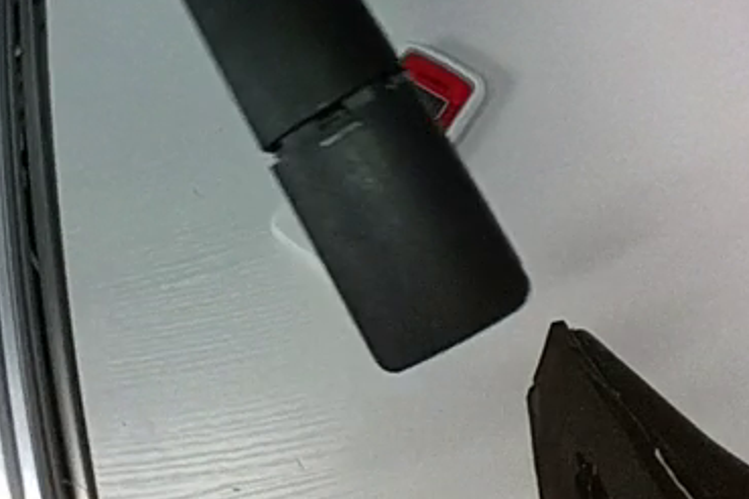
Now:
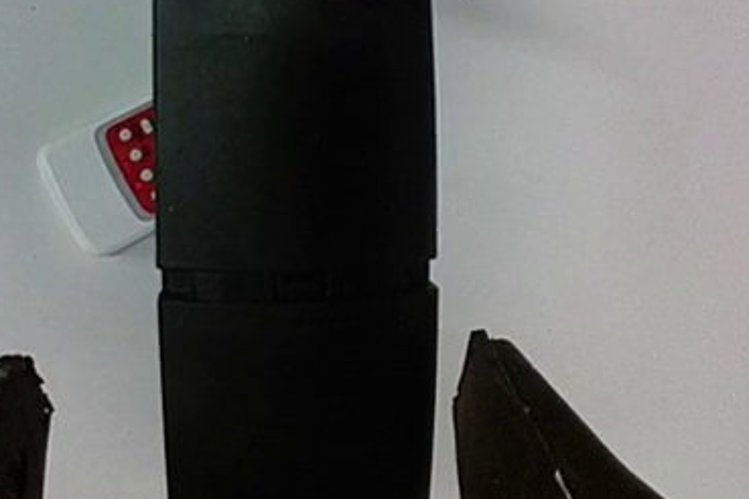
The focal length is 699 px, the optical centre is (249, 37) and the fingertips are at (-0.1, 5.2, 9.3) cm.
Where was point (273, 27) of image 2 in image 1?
[249, 3]
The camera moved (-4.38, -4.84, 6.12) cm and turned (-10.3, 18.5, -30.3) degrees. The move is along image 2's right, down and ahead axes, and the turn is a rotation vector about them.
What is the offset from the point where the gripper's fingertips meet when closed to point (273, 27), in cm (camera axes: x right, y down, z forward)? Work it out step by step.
Match in image 1: (249, 3)
Lens distortion: small
With the camera's turn undone = (249, 3) rotated by (10.3, -18.5, 30.3) degrees = (76, -182)
Disparity in y = -182 - 27 = -209 px
Pixels from centre = -182 - 37 = -219 px
Depth = (focal length · move down - pixels from centre · move ahead) / disparity = (699 · (-4.84) - (-219) · 6.12) / (-209) = (-3383.16 - (-1340.28)) / (-209) = -2042.88 / (-209) = 9.8 cm
Right of the camera = (x - centre x) · depth / focal length = (273 - 249) · 9.8 / 699 = 0.3 cm
Down from the camera = (y - centre y) · depth / focal length = (27 - 37) · 9.8 / 699 = -0.1 cm
From the fingertips = (right, down, depth) - fingertips = (0.3, -0.1, 9.8) - (-0.1, 5.2, 9.3) = (0.4, -5.3, 0.5) cm
Would closing now pinch that exact spot? no
